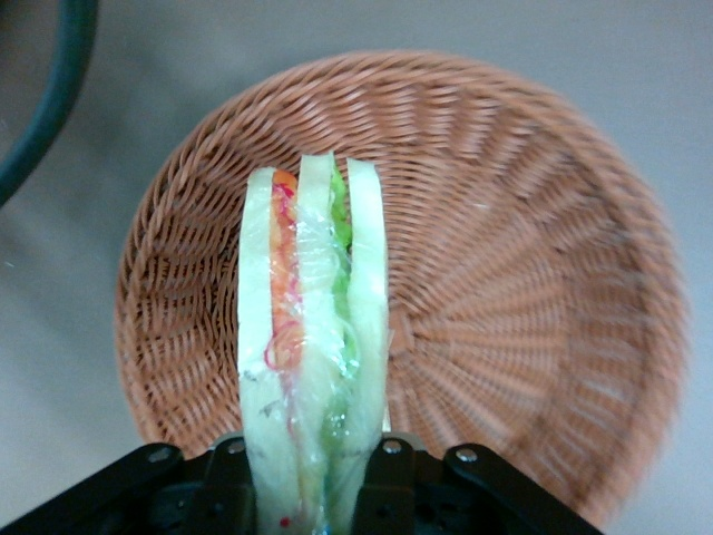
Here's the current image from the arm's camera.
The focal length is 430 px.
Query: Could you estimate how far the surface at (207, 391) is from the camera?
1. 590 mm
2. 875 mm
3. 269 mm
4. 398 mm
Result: 3.
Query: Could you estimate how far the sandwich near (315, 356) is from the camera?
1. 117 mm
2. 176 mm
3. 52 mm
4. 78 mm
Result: 1.
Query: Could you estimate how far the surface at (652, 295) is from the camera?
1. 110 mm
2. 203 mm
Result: 2.
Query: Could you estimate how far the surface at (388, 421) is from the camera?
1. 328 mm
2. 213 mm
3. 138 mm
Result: 3.
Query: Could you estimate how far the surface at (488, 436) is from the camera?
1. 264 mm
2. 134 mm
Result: 1.
